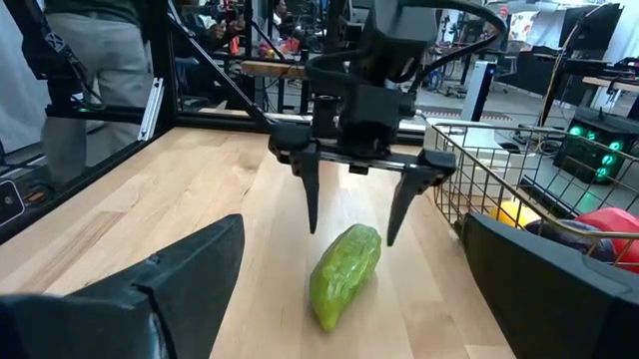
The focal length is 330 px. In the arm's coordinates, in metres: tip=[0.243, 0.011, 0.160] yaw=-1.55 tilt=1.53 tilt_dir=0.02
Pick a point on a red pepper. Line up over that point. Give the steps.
Red pepper: pixel (611, 219)
Going straight down, the gripper lands: below the image
Gap right in the image: about 0.282 m
Gap up in the image: about 0.181 m
Image right, in the arm's axes = (cos(yaw), sin(yaw)) = (cos(-1.55), sin(-1.55)) = (0.021, -1.000)
Image up, in the arm's axes = (-sin(yaw), cos(yaw)) = (1.000, 0.021)
Move = gap right * image right + gap up * image up = 0.282 * (0.021, -1.000) + 0.181 * (1.000, 0.021) = (0.187, -0.278) m
New position = tip + move = (0.243, 0.011) + (0.187, -0.278) = (0.430, -0.267) m
Length of the move = sqrt(0.187^2 + (-0.278)^2) = 0.335 m
Lined up to begin with (within 0.02 m)? 0.335 >= 0.02, so no
